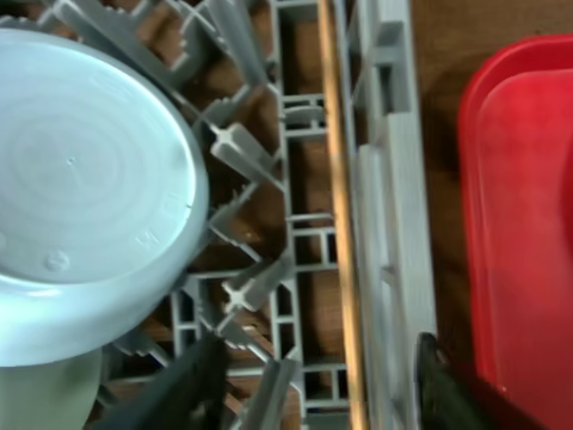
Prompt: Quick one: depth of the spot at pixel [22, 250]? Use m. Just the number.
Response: 0.123

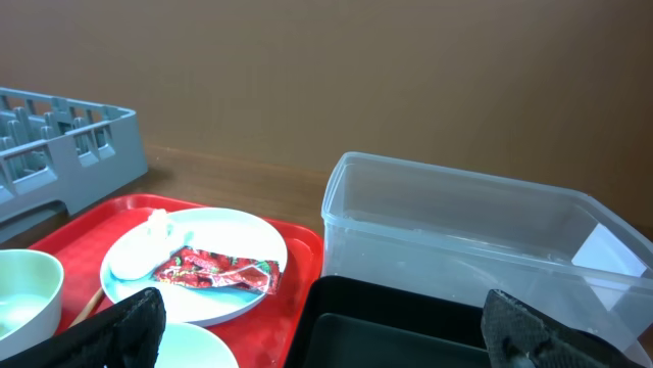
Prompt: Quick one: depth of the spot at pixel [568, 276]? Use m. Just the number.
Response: 0.271

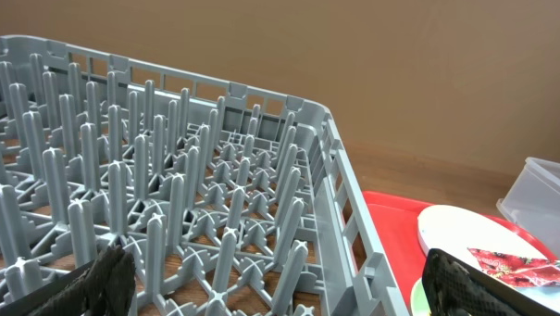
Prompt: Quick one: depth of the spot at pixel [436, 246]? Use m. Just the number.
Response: 0.378

